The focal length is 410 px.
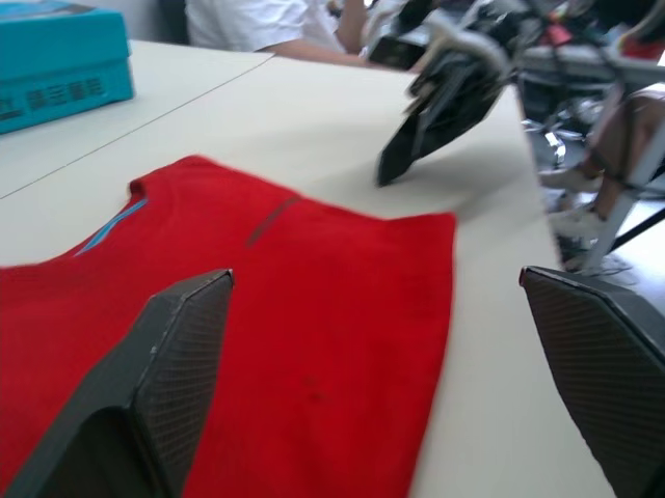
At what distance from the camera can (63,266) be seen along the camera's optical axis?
0.747ft

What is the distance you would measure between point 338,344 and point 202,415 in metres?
0.119

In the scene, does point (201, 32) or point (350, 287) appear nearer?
point (350, 287)

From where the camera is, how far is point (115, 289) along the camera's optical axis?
0.214 meters

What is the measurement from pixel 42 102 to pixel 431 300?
1.353 feet

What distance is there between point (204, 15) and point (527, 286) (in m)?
1.029

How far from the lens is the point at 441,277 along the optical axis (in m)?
0.235

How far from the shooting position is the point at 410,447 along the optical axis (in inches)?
6.02

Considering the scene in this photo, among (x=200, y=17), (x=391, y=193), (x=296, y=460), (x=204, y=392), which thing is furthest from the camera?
(x=200, y=17)

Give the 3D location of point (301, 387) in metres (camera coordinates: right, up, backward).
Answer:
(-0.013, -0.058, -0.169)

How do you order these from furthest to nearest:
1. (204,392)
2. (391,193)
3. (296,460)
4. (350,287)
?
(391,193)
(350,287)
(296,460)
(204,392)

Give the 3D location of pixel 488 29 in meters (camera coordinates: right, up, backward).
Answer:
(0.109, 0.152, -0.283)

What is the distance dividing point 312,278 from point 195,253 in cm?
7.2

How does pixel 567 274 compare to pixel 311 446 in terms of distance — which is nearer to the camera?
pixel 567 274

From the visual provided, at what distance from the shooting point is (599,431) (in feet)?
0.235

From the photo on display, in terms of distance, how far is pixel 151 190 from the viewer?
0.293 m

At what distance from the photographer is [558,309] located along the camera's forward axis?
0.276 feet

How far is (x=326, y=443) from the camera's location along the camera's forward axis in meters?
0.151

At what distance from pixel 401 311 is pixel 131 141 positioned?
0.321 m

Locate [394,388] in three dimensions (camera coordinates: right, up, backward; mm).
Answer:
(26, -60, -173)

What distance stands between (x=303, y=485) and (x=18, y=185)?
0.312 meters

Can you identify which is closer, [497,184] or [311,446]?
[311,446]

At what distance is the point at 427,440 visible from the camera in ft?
0.528
